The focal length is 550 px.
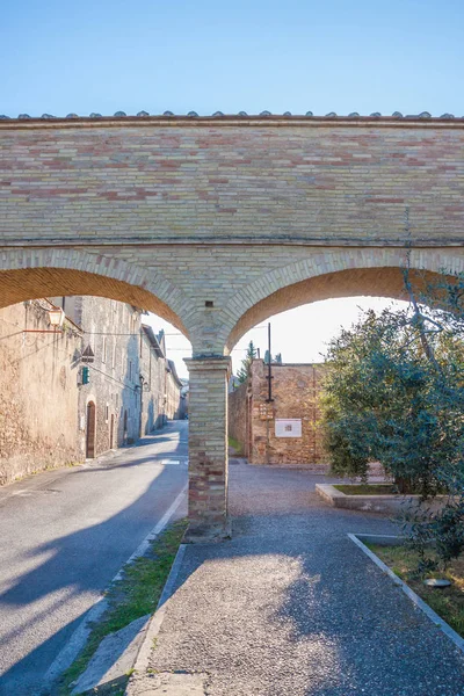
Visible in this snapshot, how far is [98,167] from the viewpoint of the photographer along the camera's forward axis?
8.02 metres

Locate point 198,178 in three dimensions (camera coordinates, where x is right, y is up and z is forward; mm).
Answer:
(-478, 2458, 7949)

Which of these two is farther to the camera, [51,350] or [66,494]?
[51,350]

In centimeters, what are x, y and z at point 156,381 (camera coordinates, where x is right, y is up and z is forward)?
(-633, -275, 4578)

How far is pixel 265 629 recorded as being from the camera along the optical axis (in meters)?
4.13

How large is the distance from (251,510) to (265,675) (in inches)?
232

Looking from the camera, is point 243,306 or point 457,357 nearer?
point 457,357

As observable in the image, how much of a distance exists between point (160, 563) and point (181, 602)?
1.83 m

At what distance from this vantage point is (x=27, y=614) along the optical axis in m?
4.84

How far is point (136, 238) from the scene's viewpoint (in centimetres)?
771

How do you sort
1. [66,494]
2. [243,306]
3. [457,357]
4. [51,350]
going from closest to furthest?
[457,357]
[243,306]
[66,494]
[51,350]

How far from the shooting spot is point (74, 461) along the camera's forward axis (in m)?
17.8

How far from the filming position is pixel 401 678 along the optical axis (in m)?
3.33

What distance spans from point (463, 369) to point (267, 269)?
4016 millimetres

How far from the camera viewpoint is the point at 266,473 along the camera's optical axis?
1584 cm

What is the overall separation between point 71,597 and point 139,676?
2205 millimetres

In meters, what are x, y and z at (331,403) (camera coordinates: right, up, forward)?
(2.09, -1.16, 11.61)

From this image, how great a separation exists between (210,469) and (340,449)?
4.19 m

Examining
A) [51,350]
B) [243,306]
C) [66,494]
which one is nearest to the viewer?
[243,306]

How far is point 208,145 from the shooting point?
26.4 ft

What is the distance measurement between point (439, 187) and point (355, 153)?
1.30m

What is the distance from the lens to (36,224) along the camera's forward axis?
7.88 meters
